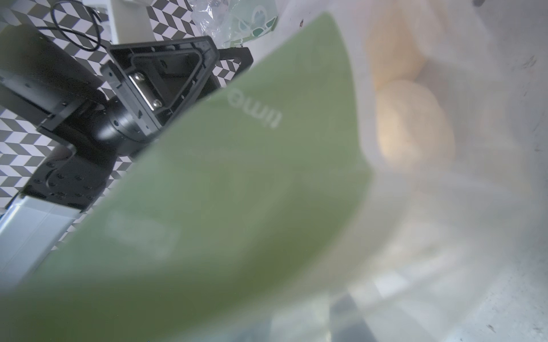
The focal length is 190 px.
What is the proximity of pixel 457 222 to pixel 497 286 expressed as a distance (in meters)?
0.039

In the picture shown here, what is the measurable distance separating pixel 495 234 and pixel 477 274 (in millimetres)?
28

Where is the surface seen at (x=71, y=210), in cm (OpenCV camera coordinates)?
(-21.2, 3.2, 19.2)

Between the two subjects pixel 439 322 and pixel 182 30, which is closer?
pixel 439 322

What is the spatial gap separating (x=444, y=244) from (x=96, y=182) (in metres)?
0.317

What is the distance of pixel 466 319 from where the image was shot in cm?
12.8

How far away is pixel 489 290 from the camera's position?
0.120 metres

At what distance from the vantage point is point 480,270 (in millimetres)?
124

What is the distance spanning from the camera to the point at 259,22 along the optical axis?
0.368 m

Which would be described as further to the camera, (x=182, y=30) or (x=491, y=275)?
(x=182, y=30)

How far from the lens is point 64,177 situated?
179 millimetres

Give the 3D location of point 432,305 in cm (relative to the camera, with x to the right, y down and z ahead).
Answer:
(11.3, 9.1, 14.4)

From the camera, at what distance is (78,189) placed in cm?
18.9

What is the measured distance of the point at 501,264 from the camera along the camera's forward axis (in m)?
0.116

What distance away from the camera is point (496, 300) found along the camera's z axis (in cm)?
11.7

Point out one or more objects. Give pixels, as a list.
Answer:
- pale yellow pear (411,127)

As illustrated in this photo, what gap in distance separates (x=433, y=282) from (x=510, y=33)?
15.7 cm
